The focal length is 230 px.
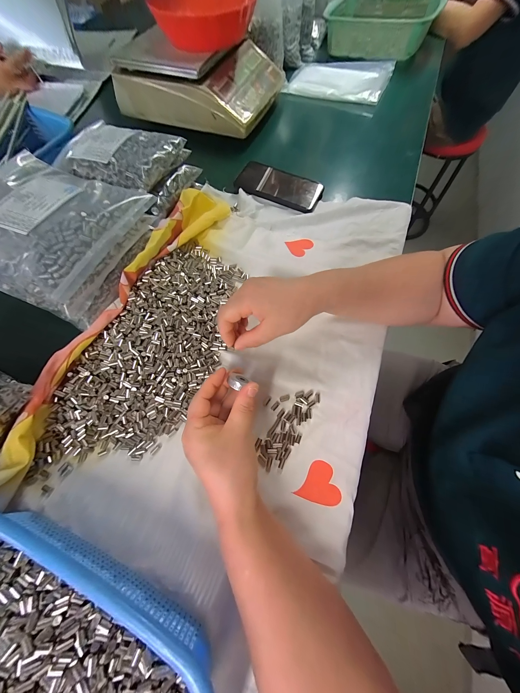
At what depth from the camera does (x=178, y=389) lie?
287 millimetres

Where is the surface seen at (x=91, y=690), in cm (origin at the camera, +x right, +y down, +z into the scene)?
(-12.5, 25.5, 16.8)

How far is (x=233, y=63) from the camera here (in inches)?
19.54

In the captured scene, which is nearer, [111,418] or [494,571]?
[494,571]

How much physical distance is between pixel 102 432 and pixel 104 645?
0.570ft

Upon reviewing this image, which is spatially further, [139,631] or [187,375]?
[187,375]

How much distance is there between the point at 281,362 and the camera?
0.30 m

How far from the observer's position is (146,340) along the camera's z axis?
0.951 ft

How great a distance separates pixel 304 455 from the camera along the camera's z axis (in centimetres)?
25.8

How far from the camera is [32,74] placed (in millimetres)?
591

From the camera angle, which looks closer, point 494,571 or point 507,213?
point 494,571

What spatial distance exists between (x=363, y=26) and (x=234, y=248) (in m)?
0.79

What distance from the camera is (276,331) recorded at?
0.24 m

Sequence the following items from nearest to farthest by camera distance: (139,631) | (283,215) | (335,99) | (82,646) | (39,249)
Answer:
(139,631) < (82,646) < (39,249) < (283,215) < (335,99)

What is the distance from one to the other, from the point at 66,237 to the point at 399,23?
970 millimetres

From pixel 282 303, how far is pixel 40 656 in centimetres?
34.7

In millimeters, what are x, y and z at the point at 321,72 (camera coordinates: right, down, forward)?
(166, -737, 608)

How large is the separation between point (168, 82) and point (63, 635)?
2.648ft

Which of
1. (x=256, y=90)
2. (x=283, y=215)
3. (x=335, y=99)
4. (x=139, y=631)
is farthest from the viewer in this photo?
(x=335, y=99)

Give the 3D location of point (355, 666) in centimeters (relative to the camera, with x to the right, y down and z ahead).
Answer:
(6.6, 22.3, 15.8)

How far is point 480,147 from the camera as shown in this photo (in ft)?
3.26

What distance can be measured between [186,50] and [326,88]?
1.138 feet

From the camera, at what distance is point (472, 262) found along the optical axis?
0.826 ft
